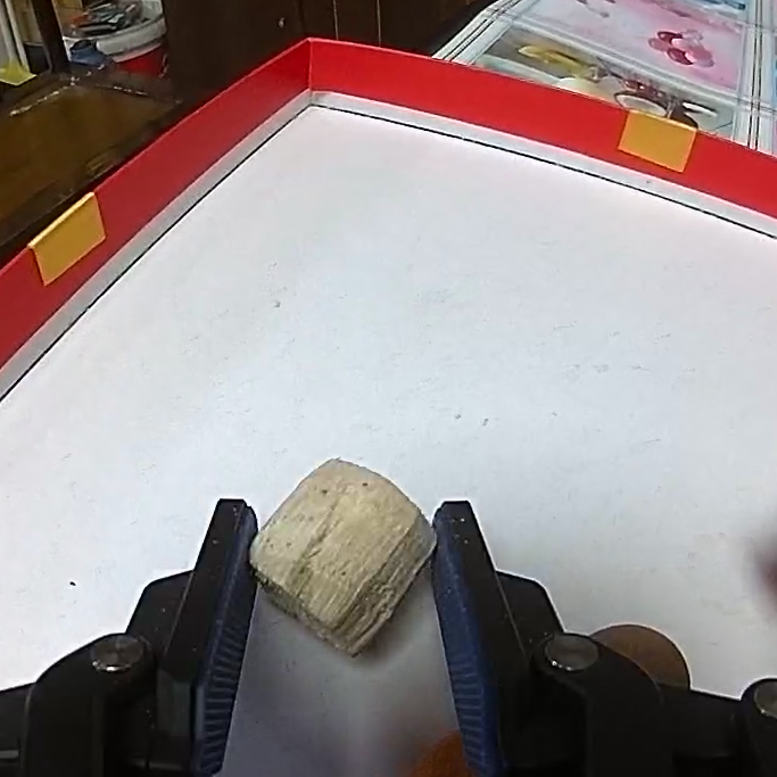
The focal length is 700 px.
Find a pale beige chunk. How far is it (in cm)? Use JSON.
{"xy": [341, 555], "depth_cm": 10.5}
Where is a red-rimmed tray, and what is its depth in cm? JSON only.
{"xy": [171, 183], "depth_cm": 20.5}
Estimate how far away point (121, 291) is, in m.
0.19
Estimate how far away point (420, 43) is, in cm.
148.4
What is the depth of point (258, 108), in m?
0.24
